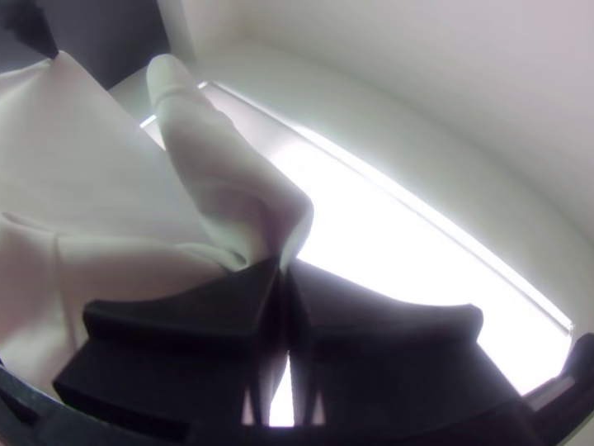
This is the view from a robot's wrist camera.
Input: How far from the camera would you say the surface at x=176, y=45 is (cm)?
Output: 134 centimetres.
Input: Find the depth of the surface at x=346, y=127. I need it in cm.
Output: 102 centimetres.
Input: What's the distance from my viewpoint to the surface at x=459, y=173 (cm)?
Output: 89 centimetres.
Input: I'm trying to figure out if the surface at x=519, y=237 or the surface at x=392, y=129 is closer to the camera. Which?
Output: The surface at x=519, y=237.
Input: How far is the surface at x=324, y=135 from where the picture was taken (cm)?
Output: 101 centimetres.
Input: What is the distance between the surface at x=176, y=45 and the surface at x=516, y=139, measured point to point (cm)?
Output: 180 centimetres.
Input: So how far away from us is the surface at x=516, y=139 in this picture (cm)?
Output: 78 centimetres.
